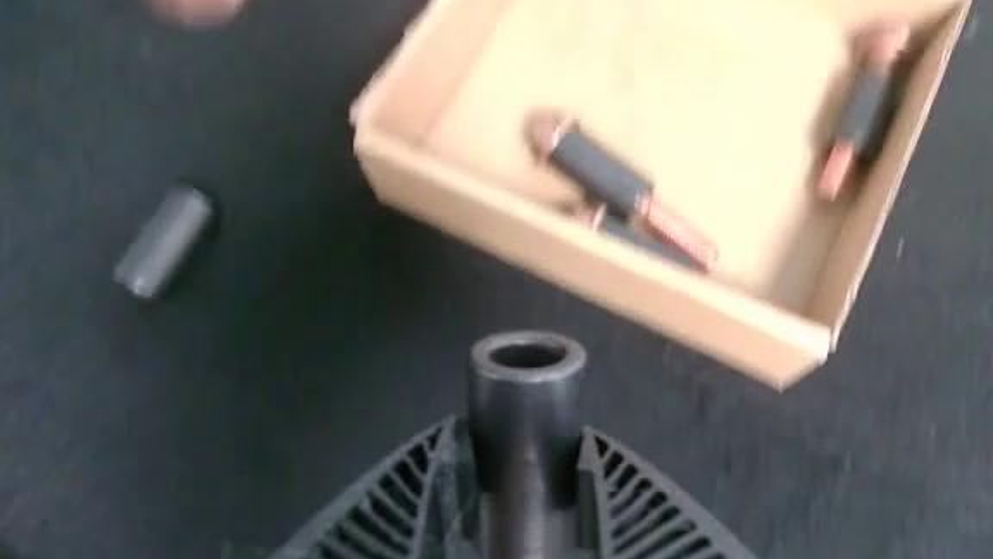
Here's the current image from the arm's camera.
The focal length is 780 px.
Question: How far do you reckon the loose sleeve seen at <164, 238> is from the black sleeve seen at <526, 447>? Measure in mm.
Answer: about 183 millimetres

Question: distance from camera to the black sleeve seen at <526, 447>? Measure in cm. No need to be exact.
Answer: about 12 centimetres

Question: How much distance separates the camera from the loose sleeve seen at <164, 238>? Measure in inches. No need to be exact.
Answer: about 10 inches

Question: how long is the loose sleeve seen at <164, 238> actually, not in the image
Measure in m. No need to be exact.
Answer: about 0.04 metres

